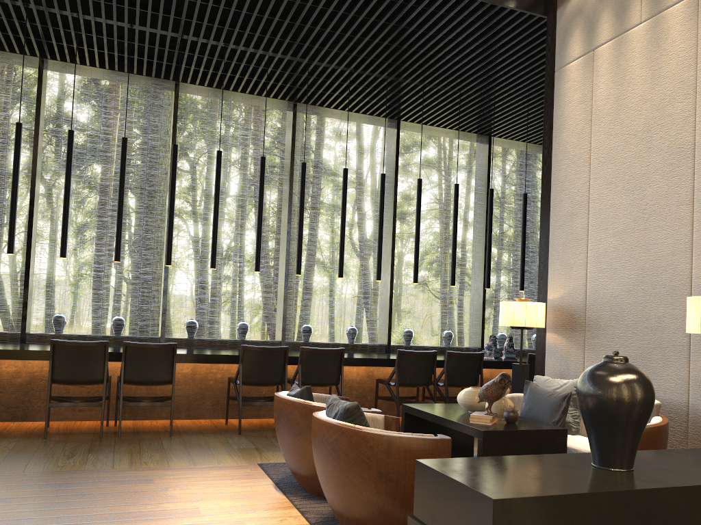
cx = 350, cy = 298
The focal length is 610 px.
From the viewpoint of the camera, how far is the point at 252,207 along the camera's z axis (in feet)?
68.5

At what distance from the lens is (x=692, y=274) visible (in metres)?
3.95

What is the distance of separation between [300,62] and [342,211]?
173 centimetres

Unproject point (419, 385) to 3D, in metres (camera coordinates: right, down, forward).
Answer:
(0.73, 0.92, 6.39)

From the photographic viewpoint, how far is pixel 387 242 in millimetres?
8456

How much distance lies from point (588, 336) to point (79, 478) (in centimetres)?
383

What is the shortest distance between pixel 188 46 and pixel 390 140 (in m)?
3.22

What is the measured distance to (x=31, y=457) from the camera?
4.38m

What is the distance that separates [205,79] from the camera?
7540 mm

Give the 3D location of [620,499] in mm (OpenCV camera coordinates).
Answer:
(977, 728, 2192)

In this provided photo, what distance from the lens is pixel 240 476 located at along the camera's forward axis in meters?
4.14

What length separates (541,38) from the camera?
591 centimetres

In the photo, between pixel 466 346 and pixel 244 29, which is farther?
pixel 466 346

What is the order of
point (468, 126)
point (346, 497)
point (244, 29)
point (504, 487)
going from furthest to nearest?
point (468, 126)
point (244, 29)
point (346, 497)
point (504, 487)

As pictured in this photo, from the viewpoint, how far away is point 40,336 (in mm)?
6924

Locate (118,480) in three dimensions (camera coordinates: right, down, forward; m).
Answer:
(-1.49, 1.17, 3.88)

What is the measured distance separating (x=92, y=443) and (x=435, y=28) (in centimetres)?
484

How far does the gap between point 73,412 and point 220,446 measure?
1815 mm

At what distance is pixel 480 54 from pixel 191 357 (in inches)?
170

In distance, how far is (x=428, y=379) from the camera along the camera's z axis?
6.41 metres

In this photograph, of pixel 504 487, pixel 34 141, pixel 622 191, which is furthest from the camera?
pixel 34 141

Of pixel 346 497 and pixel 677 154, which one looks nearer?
pixel 346 497

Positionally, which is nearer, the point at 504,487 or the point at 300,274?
the point at 504,487
